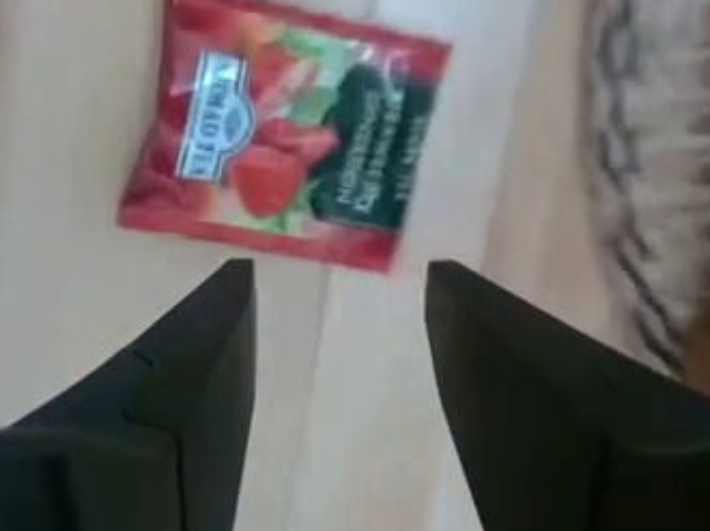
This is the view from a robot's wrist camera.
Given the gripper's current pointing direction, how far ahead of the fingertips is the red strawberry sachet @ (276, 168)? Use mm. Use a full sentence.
The red strawberry sachet @ (276, 168) lies ahead of the gripper tips, along the gripper axis, by 76mm.

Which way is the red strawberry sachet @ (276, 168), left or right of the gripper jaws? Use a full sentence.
In the photo, the red strawberry sachet @ (276, 168) is found to the left of the gripper.

